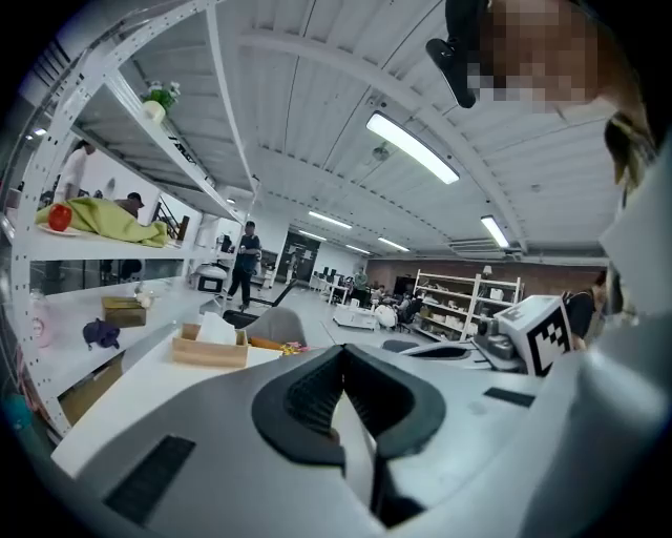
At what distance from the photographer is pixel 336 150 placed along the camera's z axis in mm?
2144

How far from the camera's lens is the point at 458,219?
9.597ft

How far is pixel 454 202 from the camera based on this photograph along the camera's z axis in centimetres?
245.0

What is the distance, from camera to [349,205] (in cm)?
389.9

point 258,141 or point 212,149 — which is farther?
point 258,141

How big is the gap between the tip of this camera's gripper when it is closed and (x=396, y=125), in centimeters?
176.9

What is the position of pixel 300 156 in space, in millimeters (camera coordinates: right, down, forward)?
(-693, -1969, 2431)

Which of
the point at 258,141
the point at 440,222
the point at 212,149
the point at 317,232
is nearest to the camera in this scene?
the point at 212,149

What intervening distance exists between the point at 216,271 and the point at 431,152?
97.71 inches

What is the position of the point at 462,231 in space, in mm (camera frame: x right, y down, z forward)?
(3061, -894, 3358)

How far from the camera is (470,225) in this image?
9.640 feet

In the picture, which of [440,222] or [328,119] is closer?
[328,119]

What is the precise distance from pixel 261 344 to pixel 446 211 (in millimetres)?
3731

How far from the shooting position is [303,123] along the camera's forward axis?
169.0 centimetres

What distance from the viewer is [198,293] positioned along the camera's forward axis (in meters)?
1.210

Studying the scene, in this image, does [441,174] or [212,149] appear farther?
[441,174]

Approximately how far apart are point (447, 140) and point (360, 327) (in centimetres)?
384.6

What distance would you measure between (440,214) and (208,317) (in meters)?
3.951

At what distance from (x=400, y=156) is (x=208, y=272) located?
2.751 meters

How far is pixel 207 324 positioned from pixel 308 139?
2.638 meters

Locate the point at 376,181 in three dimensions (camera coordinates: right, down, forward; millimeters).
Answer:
(666, -1581, 2671)

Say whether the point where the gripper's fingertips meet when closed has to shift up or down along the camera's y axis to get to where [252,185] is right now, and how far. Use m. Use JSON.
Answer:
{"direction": "up", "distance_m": 1.030}

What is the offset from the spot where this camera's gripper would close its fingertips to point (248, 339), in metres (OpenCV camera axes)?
(-0.638, 0.446, 0.839)

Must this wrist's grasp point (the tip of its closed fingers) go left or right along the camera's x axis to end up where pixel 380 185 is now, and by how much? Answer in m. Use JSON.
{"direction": "right", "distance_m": 0.760}

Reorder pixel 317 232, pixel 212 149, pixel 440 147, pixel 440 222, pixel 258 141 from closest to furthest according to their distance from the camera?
pixel 212 149, pixel 440 147, pixel 258 141, pixel 440 222, pixel 317 232

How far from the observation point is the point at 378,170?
2369 mm

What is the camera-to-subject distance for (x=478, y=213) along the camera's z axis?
2.438 m
